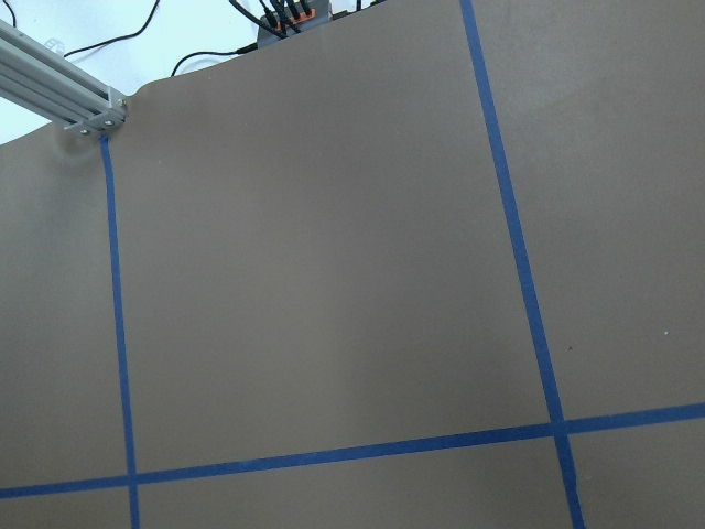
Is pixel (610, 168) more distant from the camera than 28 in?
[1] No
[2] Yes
1
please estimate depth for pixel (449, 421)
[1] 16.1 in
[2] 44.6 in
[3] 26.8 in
1
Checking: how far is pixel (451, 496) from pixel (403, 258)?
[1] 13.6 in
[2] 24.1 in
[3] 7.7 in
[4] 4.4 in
3
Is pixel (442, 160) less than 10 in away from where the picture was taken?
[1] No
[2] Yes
1
